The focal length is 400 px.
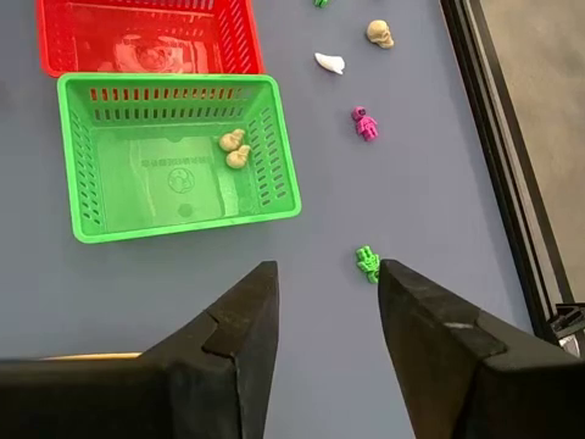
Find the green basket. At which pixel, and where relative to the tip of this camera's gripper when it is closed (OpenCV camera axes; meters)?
(177, 155), offset (-0.105, -0.071, 0.217)

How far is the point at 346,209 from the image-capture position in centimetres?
37.7

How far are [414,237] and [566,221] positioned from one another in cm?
189.9

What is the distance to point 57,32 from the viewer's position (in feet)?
0.934

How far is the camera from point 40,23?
25.9cm

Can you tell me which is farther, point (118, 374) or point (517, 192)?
point (517, 192)

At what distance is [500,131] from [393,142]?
144mm

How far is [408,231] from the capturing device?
15.63 inches

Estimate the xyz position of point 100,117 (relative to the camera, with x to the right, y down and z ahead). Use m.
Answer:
(-0.145, -0.077, 0.298)

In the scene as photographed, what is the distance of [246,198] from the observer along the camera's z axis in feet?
1.117

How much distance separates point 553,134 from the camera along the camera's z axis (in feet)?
6.551

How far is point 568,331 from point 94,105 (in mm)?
489

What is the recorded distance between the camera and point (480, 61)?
0.474 m

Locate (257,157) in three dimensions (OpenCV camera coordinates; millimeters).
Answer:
(-29, -52, 335)

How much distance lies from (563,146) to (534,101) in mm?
274

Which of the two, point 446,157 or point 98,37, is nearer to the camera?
point 98,37

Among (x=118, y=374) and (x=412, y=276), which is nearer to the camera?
(x=118, y=374)

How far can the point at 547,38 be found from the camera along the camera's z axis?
2.163m
